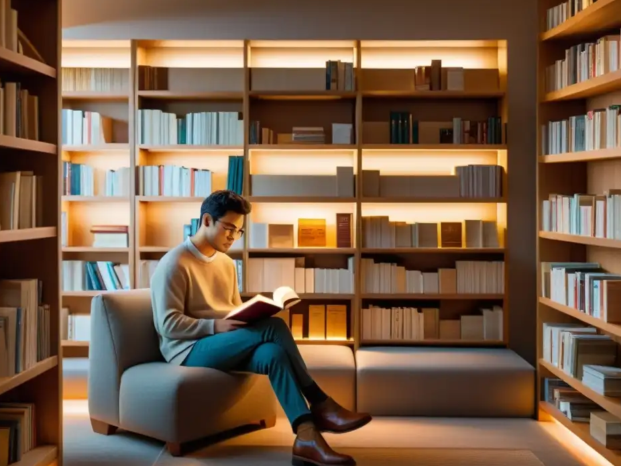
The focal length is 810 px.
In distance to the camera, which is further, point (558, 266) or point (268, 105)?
point (268, 105)

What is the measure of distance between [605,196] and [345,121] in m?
2.30

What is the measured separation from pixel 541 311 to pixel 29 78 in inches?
130

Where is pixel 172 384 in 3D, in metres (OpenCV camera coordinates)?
(-0.72, 0.79, 4.20)

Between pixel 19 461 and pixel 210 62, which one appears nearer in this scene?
pixel 19 461

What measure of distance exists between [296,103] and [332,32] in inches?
23.0

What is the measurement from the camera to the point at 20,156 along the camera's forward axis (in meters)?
3.78

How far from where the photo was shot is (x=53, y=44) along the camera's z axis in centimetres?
376

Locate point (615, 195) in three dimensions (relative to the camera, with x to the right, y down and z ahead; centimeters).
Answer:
(151, -19, 399)

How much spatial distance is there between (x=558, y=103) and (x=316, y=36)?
1765 mm

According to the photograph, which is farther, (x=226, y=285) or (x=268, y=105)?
(x=268, y=105)

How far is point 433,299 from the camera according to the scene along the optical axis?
5.98m

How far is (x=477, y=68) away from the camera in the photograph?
5.87 meters

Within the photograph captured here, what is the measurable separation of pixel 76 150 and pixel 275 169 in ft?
4.75

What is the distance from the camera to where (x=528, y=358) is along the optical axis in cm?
584

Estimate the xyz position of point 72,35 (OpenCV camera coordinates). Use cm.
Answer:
(-170, -142, 582)

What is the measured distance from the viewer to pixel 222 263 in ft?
15.7

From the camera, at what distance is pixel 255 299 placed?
422 cm

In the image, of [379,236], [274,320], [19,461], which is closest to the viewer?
[19,461]

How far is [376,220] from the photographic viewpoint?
18.8 feet

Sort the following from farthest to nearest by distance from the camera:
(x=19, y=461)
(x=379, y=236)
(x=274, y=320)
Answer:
1. (x=379, y=236)
2. (x=274, y=320)
3. (x=19, y=461)

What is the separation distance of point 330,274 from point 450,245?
0.87 metres

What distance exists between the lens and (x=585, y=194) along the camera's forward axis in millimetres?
4880
